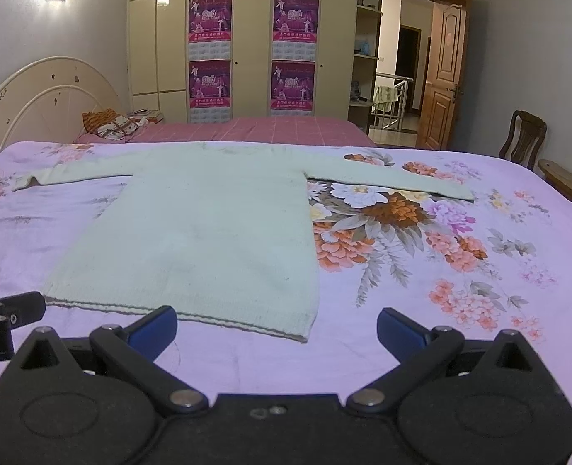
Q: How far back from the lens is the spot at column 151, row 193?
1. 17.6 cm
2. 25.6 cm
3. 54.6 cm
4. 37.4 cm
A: 3
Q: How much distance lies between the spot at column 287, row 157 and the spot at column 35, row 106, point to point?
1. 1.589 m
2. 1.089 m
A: 1
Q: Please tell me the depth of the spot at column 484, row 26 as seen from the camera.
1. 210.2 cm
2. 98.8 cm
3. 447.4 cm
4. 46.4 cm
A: 1
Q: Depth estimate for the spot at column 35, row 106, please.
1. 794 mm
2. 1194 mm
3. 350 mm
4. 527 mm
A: 2
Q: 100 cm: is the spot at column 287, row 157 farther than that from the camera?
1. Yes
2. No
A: 2
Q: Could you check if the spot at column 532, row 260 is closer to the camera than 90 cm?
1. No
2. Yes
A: 2
